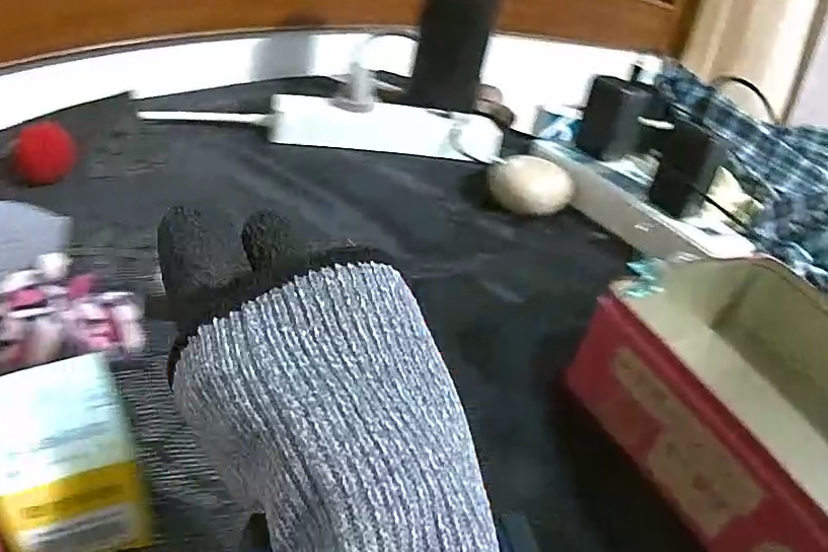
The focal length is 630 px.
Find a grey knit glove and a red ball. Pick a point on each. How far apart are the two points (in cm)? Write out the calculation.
Grey knit glove: at (329, 446), depth ≈ 10.1 cm
Red ball: at (46, 152), depth ≈ 34.1 cm
Offset across the image ≈ 25.9 cm
Depth offset = 34.1 - 10.1 = 24.0 cm
Straight-line distance = √(offset across the image² + depth offset²) = √(25.9² + 24.0²) = 35.3 cm
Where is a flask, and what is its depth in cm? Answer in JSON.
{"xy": [461, 10], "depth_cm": 45.9}
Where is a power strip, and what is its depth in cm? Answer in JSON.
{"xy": [370, 122], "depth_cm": 46.4}
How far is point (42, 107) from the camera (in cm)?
45.0
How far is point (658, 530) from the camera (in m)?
0.236
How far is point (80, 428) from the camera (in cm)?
16.9
